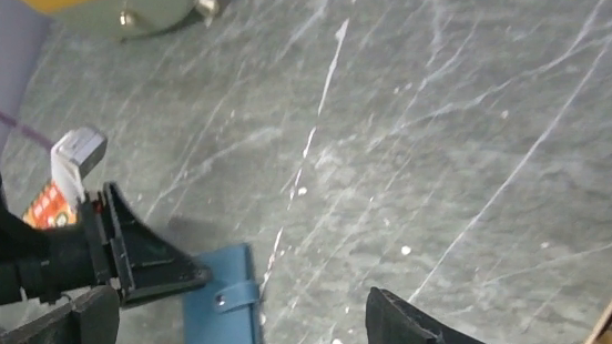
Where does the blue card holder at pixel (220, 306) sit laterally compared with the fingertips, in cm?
3.1 cm to the left
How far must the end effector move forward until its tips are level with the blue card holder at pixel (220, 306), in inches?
roughly 6.2 in
